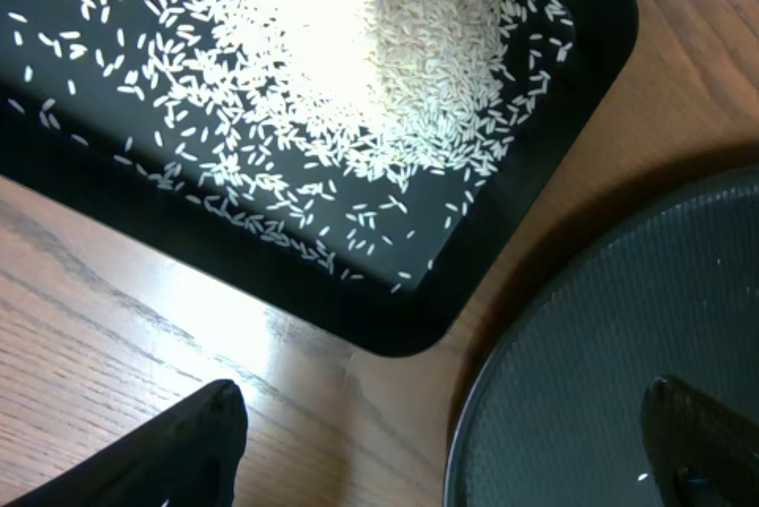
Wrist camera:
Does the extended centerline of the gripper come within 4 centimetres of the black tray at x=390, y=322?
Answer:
No
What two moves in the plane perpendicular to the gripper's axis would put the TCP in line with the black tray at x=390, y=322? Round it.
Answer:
The in-plane displacement from the gripper axis to the black tray at x=390, y=322 amounts to 0.03 metres left and 0.08 metres down.
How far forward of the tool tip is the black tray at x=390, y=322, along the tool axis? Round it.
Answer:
The forward distance from the fingertips along the gripper's pointing direction to the black tray at x=390, y=322 is 0.13 metres.
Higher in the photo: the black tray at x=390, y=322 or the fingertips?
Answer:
In the photo, the black tray at x=390, y=322 appears higher than the fingertips.
